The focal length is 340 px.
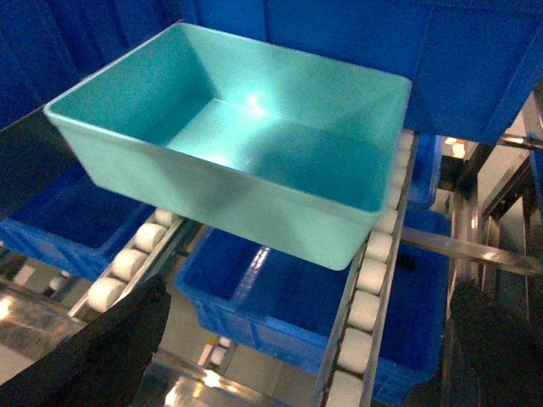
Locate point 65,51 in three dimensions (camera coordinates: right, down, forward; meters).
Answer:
(-0.314, -0.232, 0.497)

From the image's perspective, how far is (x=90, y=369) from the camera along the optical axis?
6.6cm

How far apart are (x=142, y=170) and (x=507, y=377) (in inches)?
11.53

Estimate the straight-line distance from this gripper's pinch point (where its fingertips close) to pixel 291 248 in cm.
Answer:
22.0

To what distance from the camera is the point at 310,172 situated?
40.8 centimetres

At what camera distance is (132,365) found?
0.08 metres

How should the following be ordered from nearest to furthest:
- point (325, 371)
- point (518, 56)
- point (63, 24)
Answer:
point (325, 371) → point (518, 56) → point (63, 24)

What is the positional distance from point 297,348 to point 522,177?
0.68 meters

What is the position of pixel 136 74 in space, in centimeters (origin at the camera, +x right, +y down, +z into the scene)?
(-16.1, -15.2, 38.1)

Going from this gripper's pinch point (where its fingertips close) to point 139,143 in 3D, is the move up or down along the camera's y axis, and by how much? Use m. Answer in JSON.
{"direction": "up", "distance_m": 0.076}

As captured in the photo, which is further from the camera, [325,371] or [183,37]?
[183,37]

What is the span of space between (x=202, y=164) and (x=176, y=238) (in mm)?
123

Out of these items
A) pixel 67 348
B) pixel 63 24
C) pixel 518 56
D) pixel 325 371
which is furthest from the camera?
pixel 63 24

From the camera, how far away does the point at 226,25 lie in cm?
43.1

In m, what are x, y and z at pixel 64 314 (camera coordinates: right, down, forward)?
(-0.182, 0.089, 0.286)

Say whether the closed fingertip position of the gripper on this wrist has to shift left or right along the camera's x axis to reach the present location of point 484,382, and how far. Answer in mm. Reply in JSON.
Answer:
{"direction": "right", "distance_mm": 43}

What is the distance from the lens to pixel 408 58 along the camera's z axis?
0.41 meters

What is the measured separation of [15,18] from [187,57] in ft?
0.70

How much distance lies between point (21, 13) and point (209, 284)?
50.2 cm

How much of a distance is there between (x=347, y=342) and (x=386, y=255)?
0.311ft

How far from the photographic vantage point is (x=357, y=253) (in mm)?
328

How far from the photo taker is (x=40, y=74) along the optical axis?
471 millimetres

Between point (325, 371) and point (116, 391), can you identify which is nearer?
point (116, 391)

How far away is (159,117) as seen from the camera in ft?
1.42

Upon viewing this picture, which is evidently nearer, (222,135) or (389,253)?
(389,253)

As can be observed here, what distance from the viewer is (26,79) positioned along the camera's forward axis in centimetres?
45.7

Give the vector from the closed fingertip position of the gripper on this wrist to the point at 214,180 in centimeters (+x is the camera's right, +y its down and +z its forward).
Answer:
(-6.2, -4.6, 17.6)
